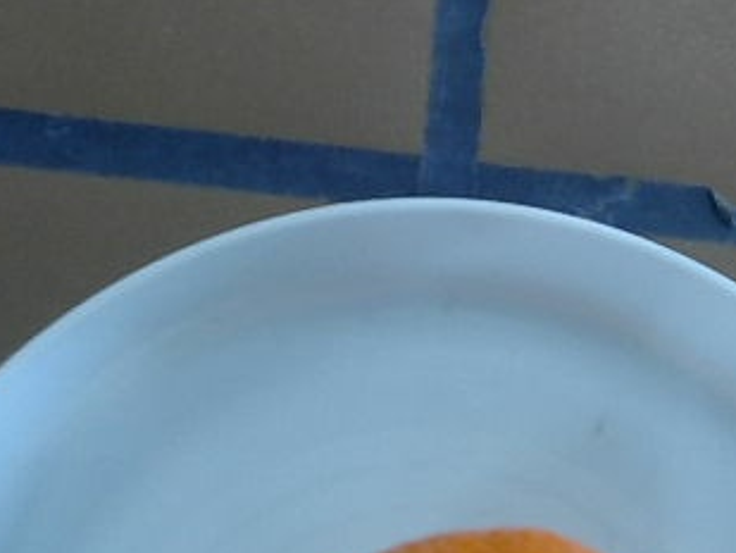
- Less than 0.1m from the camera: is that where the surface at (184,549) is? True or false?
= false
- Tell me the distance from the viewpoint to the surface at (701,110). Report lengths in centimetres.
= 19.3
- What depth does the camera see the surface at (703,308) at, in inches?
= 6.9
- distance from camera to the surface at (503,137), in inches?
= 7.6
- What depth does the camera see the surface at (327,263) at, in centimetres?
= 17.5
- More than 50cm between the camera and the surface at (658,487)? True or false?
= false
